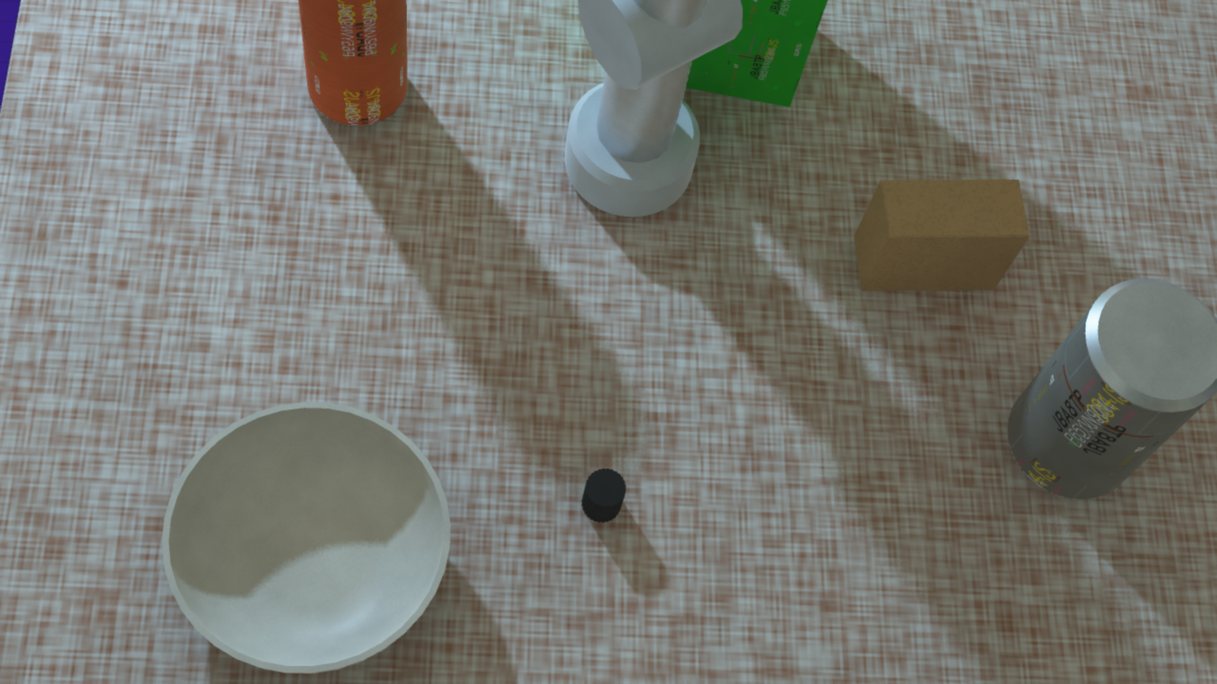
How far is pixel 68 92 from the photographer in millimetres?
906

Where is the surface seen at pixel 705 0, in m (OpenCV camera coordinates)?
(0.043, -0.152, 0.767)

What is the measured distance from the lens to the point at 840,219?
920mm

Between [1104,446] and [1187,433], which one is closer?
[1104,446]

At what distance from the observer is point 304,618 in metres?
0.796

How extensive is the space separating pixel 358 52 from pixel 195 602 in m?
0.278

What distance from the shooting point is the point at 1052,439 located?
2.703ft

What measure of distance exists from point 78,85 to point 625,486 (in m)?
0.364

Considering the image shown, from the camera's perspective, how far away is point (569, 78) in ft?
3.088

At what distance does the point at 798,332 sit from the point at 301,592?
0.284m

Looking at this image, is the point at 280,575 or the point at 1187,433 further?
the point at 1187,433

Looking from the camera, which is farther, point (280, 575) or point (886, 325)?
point (886, 325)

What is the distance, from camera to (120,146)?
35.26 inches

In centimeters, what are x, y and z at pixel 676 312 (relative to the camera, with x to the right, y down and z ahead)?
(3.5, -1.5, 88.7)

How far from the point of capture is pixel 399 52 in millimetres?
874

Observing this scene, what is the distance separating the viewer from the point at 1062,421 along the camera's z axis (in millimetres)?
808

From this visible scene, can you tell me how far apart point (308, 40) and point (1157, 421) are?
445 mm
